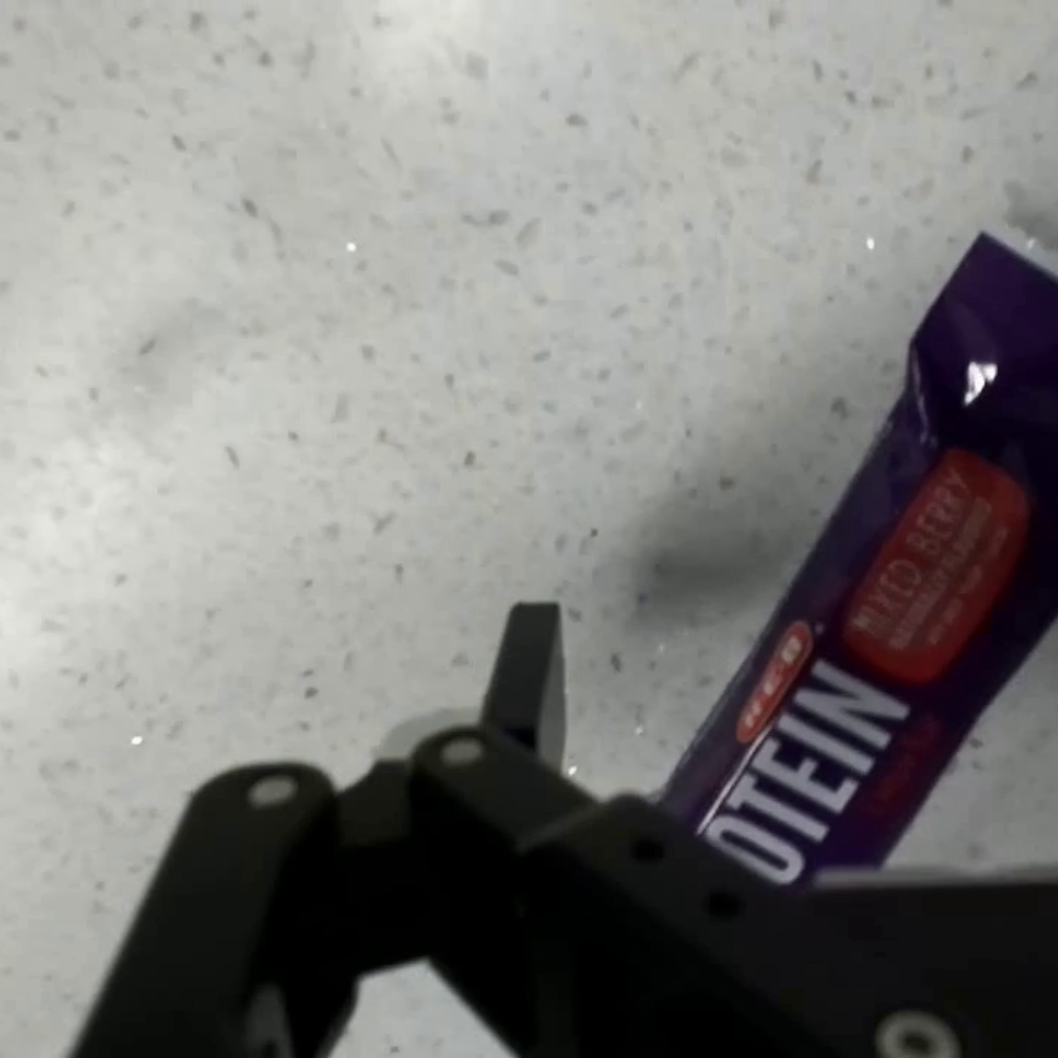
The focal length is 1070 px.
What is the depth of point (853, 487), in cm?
17.2
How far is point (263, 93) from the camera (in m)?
0.163
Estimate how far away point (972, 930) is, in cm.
8.8
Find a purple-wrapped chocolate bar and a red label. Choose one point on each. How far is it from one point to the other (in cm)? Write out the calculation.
Purple-wrapped chocolate bar: pixel (1054, 416), depth ≈ 16.0 cm
Red label: pixel (936, 578), depth ≈ 16.4 cm
Difference in the image plane ≈ 2.9 cm
Depth difference = 16.4 − 16.0 = 0.4 cm
Total distance = √(difference in the image plane² + depth difference²) = √(2.9² + 0.4²) = 2.9 cm
